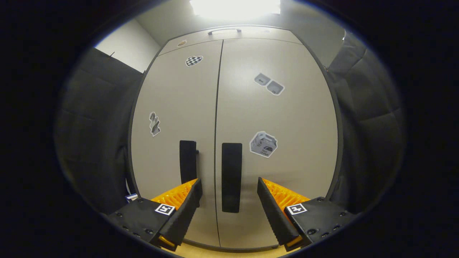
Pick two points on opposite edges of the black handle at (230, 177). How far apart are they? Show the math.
Actual size ≈ 2.8 cm
Opposite edges: (221, 177), (241, 177)
Size in pixels = 241 − 221 = 20 px
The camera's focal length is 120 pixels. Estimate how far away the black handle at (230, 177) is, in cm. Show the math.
Depth = focal length × actual size / size in pixels = 120 × 2.8 / 20 = 16.8 cm
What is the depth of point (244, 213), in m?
0.17
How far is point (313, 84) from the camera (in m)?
0.17
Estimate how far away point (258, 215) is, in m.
0.16
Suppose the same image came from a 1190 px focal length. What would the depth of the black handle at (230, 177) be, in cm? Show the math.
Depth = focal length × actual size / size in pixels = 1190 × 2.8 / 20 = 166.6 cm
